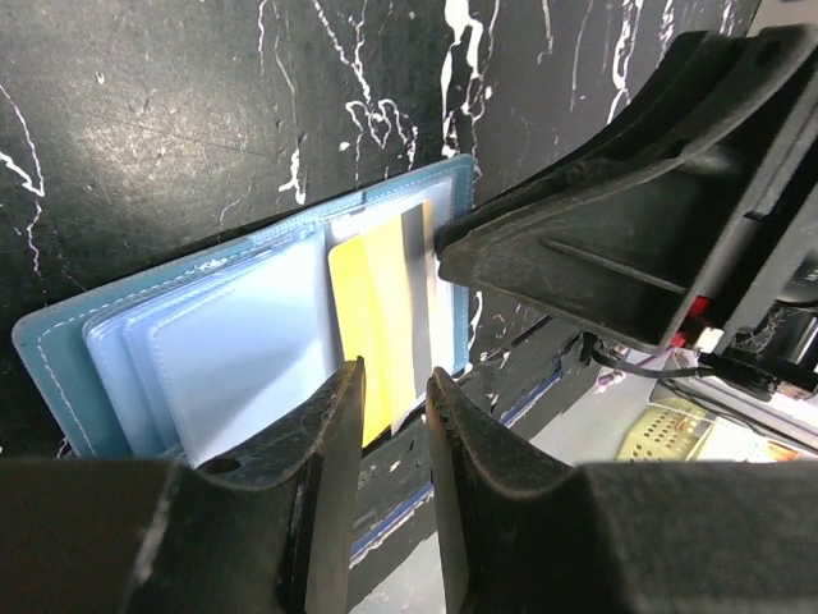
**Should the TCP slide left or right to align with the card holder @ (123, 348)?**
left

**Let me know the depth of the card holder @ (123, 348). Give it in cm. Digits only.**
11.5

